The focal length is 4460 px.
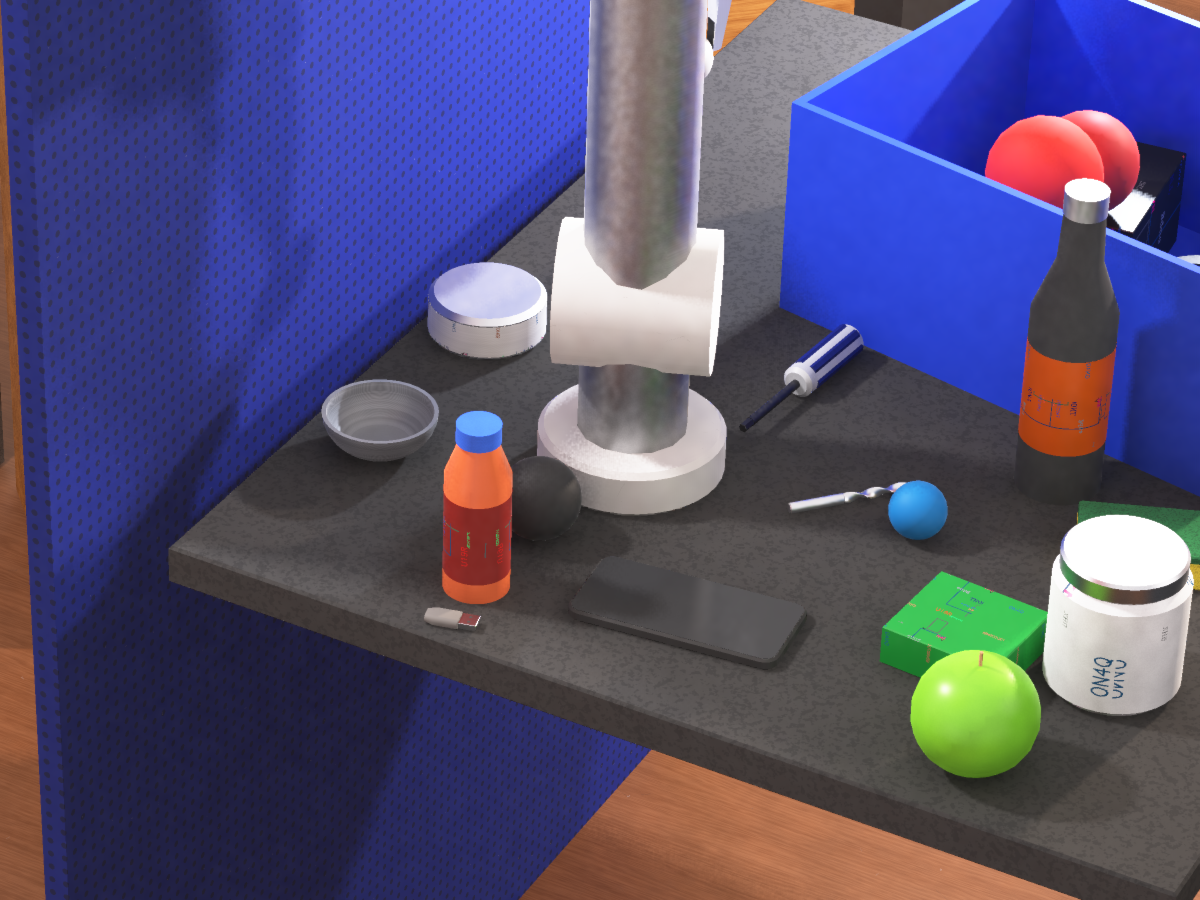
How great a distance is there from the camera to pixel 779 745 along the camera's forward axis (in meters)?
2.80

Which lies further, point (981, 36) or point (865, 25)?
point (865, 25)

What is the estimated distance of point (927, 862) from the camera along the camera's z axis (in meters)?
4.00

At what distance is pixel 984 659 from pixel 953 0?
100.40 inches

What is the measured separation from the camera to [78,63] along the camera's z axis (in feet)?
9.36

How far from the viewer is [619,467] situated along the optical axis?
2998mm

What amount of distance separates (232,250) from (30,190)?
283 millimetres

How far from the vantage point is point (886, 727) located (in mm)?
2823

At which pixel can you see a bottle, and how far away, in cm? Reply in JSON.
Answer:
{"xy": [1069, 359], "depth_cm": 297.3}

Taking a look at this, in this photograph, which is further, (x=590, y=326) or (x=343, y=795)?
(x=343, y=795)

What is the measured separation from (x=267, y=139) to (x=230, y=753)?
502mm

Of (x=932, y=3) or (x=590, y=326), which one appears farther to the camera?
(x=932, y=3)

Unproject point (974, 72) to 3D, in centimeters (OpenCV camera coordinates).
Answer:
(27.9, -28.1, 332.0)

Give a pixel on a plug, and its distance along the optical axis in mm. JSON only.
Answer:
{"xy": [452, 619], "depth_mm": 2894}

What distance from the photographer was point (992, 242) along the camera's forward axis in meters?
3.08

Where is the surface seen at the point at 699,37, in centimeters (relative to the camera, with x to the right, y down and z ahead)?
(6.4, -26.4, 285.2)

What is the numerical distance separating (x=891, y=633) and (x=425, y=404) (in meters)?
0.40

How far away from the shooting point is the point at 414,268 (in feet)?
11.10

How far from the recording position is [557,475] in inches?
116.34
